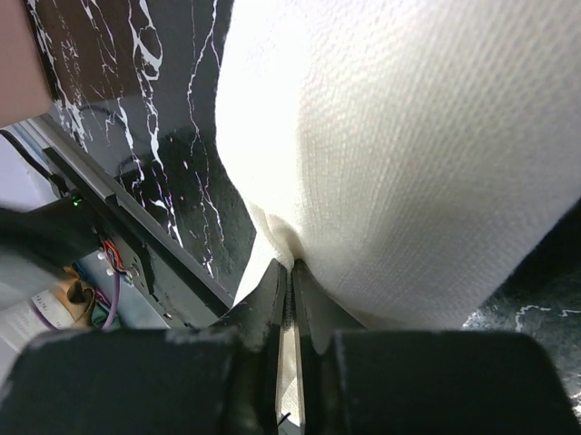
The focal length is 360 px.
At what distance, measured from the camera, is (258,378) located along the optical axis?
47 millimetres

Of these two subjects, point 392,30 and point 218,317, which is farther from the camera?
point 218,317

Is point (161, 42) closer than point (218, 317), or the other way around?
point (161, 42)

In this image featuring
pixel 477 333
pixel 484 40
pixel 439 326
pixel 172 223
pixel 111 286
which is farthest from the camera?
pixel 111 286

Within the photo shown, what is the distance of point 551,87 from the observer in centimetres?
6.7

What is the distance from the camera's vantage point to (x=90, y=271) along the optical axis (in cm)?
62.5

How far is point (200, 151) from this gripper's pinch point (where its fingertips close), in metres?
0.073

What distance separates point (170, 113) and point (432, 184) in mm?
137

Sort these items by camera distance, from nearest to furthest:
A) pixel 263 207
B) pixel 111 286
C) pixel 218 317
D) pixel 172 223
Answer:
1. pixel 263 207
2. pixel 172 223
3. pixel 218 317
4. pixel 111 286

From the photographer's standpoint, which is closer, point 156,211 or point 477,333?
point 477,333

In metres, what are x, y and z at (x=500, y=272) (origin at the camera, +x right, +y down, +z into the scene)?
(0.054, 0.013, 0.093)

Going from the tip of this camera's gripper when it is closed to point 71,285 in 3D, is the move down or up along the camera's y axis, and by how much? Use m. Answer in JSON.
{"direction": "down", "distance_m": 0.099}

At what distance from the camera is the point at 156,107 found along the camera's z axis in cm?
18.3

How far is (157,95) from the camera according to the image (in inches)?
6.95

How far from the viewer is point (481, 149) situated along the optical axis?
0.258 feet

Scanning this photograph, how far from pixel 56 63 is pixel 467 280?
0.303 m

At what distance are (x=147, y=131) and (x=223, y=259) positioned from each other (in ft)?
0.284

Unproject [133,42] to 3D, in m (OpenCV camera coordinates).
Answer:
(-0.077, -0.086, 0.168)

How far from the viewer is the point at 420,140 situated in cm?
8.6

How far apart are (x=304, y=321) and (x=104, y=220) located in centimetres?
30.8

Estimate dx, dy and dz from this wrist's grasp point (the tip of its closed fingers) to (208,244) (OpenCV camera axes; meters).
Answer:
(-0.051, -0.005, 0.070)

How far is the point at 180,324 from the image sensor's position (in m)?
0.332

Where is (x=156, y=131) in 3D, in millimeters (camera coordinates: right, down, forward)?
(-76, -50, 197)

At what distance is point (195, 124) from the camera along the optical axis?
165 millimetres

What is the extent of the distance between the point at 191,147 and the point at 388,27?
12.2 cm

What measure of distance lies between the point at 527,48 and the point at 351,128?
0.140 feet

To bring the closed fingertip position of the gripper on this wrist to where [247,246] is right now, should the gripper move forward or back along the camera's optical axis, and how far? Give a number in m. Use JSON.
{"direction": "forward", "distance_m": 0.036}
